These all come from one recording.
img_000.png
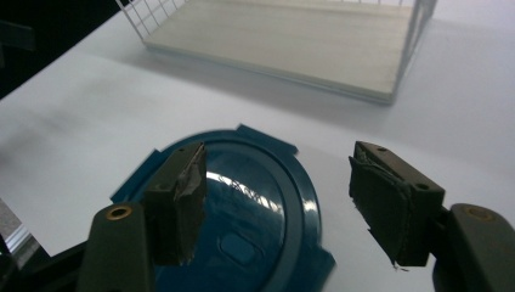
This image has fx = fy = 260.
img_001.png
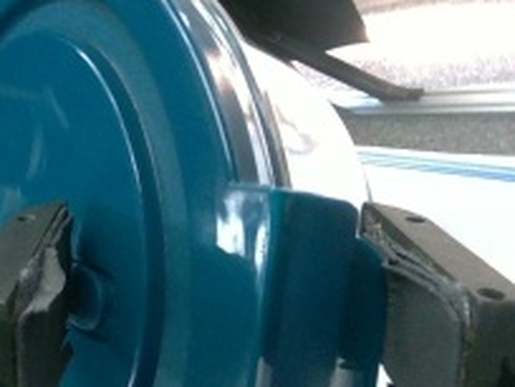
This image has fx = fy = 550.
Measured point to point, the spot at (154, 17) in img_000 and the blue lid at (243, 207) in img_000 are 0.475 m apart.
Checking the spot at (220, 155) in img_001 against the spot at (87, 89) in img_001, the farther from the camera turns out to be the spot at (87, 89) in img_001.
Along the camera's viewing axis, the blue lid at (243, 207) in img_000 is 0.165 m out.
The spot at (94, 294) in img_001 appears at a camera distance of 0.085 m.
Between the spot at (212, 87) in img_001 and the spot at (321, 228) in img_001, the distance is 0.023 m.
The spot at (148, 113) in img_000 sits 0.347 m from the camera.
